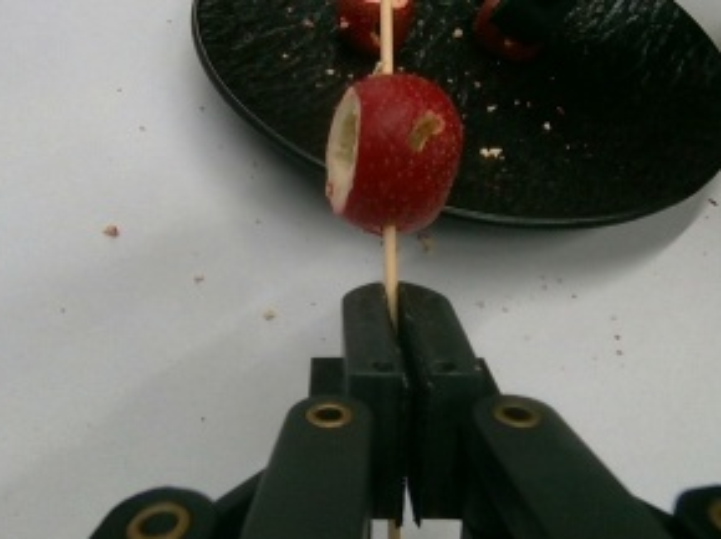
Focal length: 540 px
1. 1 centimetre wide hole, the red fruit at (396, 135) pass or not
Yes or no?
no
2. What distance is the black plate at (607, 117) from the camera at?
around 20.2 centimetres
